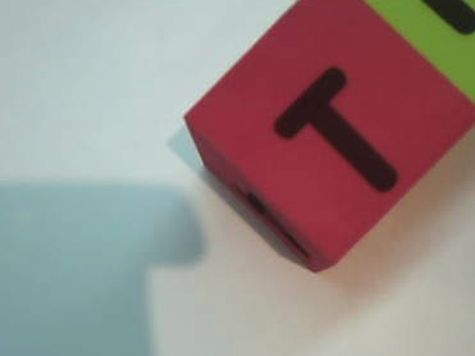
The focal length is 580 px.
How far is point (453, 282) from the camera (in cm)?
18.2
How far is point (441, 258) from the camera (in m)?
0.183
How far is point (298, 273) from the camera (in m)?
0.184
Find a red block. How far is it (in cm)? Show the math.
Position in the image: (333, 115)
Edge pixels: (251, 49), (402, 195)
Size in pixels = sqrt((402 - 251)^2 + (195 - 49)^2) = 210 px
Actual size ≈ 4.9 cm
Distance from the camera = focal length * actual size / size in pixels = 580 * 4.9 / 210 = 13.5 cm
